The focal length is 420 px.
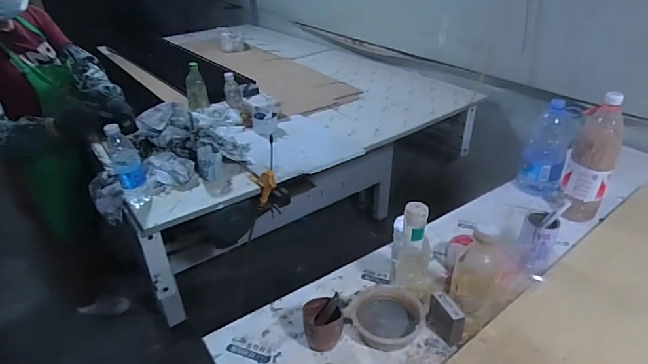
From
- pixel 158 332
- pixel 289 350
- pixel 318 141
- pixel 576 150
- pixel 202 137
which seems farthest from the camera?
pixel 158 332

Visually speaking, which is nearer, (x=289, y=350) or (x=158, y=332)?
(x=289, y=350)

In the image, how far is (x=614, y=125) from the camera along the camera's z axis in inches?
35.82

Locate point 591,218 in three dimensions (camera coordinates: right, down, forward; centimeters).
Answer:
(66.3, 9.0, 103.9)

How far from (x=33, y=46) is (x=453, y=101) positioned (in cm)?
148.3

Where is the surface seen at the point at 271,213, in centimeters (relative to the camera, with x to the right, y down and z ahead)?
(-22.4, 13.2, 178.1)

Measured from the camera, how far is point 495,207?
106.2cm

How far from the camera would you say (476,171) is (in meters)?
1.84

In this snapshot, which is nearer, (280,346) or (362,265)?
(280,346)

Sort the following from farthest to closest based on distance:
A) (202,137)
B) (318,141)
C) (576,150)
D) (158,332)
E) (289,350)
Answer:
(158,332), (318,141), (202,137), (576,150), (289,350)

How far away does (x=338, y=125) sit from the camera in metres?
1.50

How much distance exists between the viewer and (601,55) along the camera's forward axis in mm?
1381

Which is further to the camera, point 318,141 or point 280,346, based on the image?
point 318,141

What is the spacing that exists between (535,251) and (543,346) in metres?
0.19

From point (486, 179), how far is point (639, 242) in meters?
0.90

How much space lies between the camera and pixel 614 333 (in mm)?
751

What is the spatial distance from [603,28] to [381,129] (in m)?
0.78

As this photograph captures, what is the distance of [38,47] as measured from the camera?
1.34 meters

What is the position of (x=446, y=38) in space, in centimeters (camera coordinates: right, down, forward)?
(52.9, -62.2, 181.6)

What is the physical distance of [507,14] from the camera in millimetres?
1520

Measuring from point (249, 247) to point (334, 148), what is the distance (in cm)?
68.6

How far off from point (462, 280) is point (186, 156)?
876 mm

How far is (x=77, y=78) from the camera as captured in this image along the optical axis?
4.650 ft
